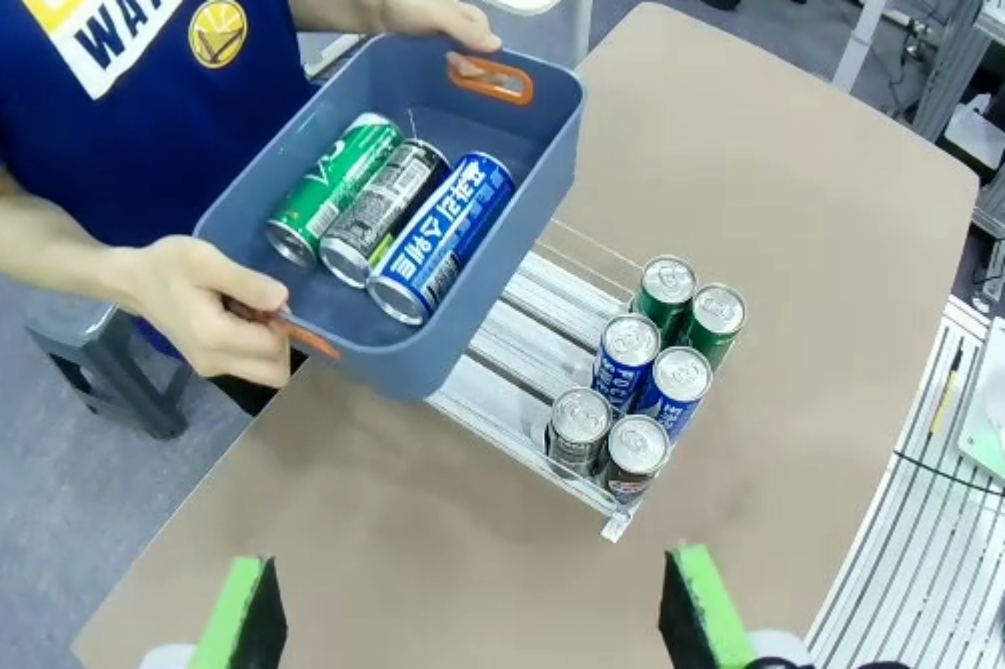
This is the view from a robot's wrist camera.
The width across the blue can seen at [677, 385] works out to 4.7 centimetres.
